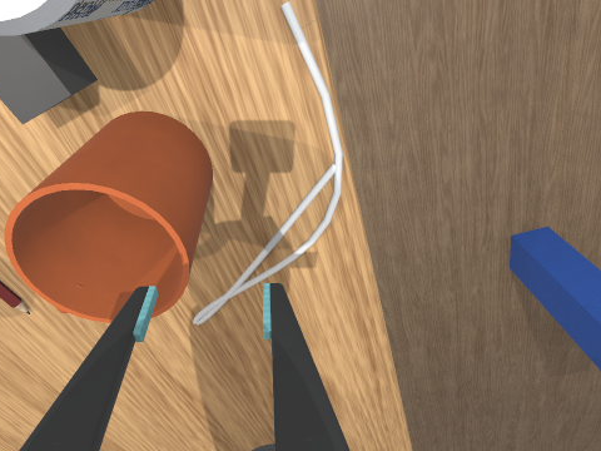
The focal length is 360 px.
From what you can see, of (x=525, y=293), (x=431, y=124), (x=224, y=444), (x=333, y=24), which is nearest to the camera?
(x=224, y=444)

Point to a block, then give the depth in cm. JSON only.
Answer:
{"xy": [23, 67], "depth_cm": 16.3}

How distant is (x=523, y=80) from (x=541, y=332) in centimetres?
114.4

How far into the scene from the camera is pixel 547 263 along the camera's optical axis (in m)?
1.221

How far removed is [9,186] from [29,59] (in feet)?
0.378

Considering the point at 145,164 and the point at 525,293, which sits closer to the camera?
the point at 145,164

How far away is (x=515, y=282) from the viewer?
149.6cm

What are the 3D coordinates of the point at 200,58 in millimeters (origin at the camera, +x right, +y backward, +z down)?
(-59, -204, -97)

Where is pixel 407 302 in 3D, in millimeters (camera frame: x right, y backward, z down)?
(423, -1510, 311)

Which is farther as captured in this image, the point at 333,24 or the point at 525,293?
the point at 525,293

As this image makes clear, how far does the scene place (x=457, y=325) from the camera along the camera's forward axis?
1612 mm

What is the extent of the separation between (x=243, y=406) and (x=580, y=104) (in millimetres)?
1237

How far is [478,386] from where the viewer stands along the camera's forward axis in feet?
6.181

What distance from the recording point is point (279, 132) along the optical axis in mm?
233

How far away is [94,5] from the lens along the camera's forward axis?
112mm

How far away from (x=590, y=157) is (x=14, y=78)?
1.475 m

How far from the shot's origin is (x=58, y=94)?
0.564ft

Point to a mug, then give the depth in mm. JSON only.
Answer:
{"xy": [108, 232], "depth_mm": 222}

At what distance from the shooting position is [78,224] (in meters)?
0.202
